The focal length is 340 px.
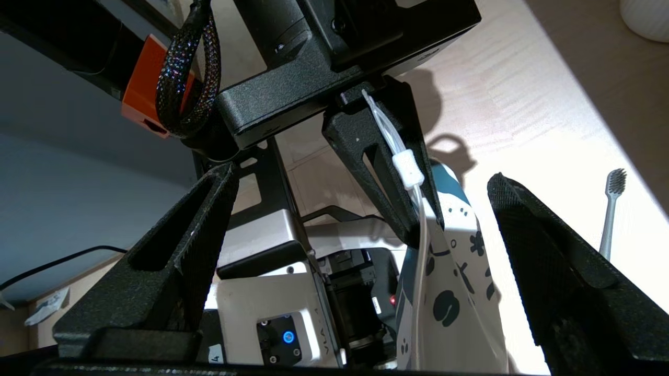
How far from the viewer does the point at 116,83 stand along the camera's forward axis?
0.351m

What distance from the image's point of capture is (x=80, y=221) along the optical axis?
1.095 metres

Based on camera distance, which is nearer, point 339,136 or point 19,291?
point 339,136

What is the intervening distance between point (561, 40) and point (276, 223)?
0.422 metres

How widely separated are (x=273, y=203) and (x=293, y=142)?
84.5cm

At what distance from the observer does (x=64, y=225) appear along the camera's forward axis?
1.083 m

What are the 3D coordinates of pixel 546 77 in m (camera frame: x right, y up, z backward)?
(0.222, 0.113, -0.351)

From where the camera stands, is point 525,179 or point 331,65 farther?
point 525,179

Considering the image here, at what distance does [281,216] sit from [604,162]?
1.306ft

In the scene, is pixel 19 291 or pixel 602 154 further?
pixel 19 291

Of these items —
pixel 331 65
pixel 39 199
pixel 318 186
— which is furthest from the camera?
pixel 318 186

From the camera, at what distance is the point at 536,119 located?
344mm

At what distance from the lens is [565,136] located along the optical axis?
0.332m

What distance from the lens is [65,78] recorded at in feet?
2.509

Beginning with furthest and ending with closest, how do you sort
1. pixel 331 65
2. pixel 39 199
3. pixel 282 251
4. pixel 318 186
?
pixel 318 186
pixel 39 199
pixel 282 251
pixel 331 65

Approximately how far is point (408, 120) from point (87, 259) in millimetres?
1677

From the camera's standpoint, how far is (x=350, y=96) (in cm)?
15.1

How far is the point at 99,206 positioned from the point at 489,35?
1167 mm

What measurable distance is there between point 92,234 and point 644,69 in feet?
4.894

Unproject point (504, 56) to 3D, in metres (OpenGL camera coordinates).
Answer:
(0.187, 0.141, -0.371)

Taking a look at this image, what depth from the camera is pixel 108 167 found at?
3.014 ft

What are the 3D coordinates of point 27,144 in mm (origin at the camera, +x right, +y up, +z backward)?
(-677, 87, -745)

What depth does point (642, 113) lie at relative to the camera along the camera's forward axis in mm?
314
